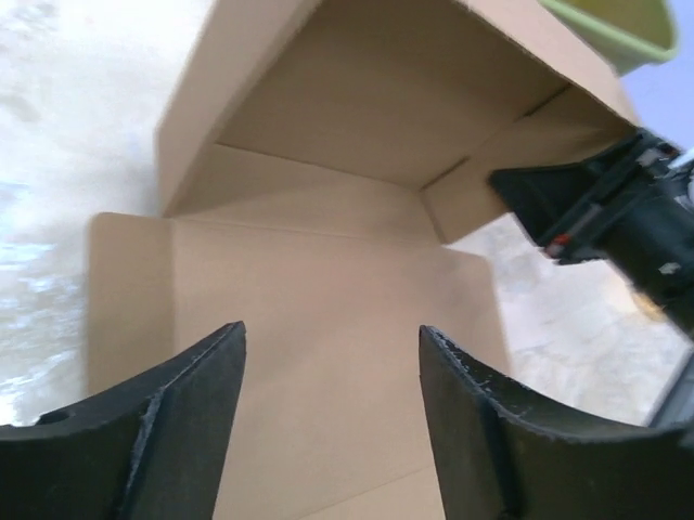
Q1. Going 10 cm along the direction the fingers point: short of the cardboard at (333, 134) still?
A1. yes

